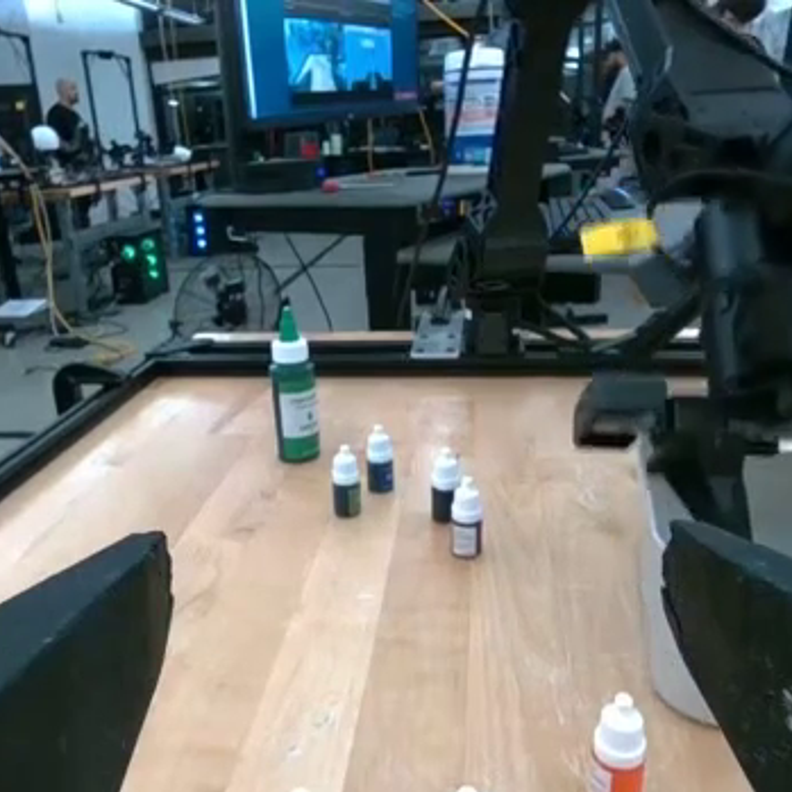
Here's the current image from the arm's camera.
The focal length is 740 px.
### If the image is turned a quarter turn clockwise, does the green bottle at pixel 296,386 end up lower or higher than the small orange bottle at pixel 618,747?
higher

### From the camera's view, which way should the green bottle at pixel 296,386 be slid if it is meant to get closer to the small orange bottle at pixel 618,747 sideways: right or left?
right

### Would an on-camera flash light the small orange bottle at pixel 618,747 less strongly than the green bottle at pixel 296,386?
no

